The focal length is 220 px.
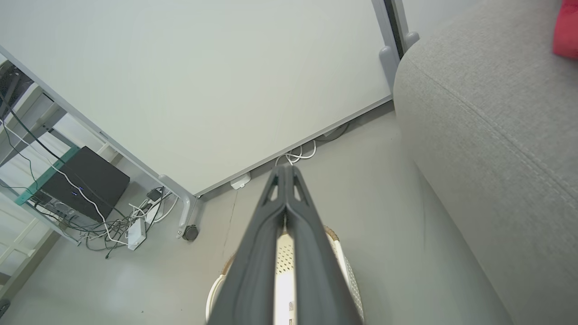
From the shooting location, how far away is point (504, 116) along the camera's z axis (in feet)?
0.672

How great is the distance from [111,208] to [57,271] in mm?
561

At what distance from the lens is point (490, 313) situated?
0.345m

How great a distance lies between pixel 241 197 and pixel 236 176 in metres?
0.092

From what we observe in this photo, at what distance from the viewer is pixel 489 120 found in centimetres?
21.6

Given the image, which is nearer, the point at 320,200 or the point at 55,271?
the point at 320,200

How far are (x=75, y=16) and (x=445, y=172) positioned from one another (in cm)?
92.4

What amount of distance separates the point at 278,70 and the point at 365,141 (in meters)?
0.384

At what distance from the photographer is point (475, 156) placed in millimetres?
229

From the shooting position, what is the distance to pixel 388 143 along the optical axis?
0.719 metres

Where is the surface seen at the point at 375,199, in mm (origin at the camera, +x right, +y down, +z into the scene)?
(246, 108, 612)

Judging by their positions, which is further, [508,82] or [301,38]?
[301,38]

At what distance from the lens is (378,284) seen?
472 mm

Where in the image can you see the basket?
(338, 252)

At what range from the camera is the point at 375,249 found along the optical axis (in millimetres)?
524

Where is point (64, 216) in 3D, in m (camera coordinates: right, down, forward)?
(-1.626, 0.409, 1.535)

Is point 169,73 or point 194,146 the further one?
point 194,146

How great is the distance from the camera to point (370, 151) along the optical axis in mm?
740
